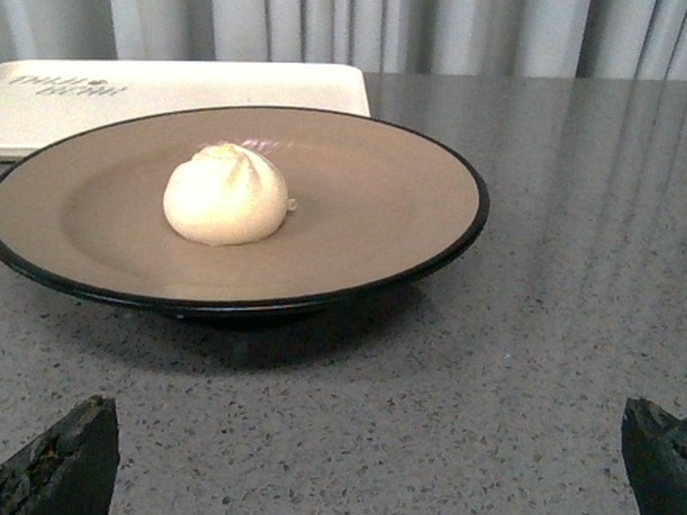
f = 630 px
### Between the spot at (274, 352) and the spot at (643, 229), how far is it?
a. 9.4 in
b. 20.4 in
a. 9.4 in

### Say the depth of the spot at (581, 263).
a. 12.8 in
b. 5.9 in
a. 12.8 in

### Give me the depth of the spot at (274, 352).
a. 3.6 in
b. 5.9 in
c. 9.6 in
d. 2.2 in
c. 9.6 in

